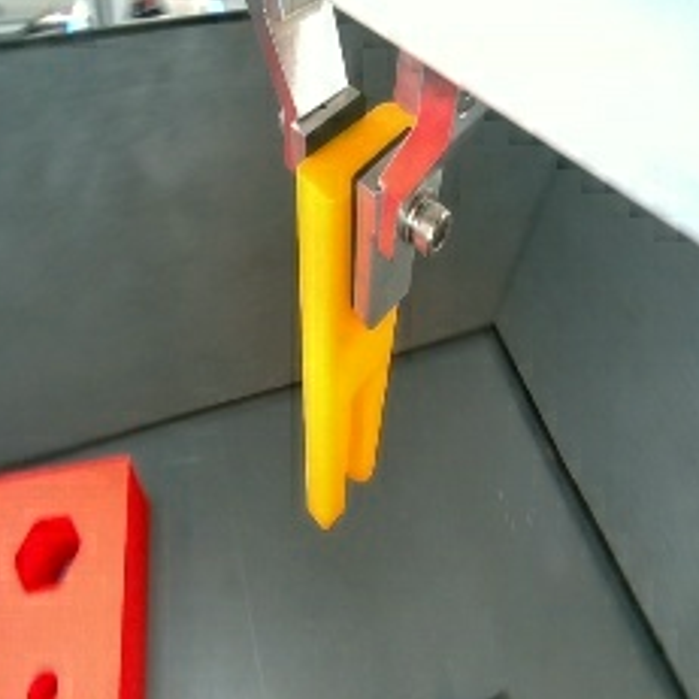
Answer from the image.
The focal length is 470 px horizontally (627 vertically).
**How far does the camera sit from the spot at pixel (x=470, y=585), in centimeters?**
Close to 33 centimeters.

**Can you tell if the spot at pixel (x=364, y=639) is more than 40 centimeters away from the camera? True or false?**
false

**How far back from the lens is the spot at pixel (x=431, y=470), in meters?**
Roughly 0.37 meters from the viewpoint.

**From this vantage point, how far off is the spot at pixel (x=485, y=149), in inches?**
Roughly 16 inches.

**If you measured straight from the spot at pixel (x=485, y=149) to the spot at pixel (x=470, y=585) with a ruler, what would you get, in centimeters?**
About 26 centimeters apart.

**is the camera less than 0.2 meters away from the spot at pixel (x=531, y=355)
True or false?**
false

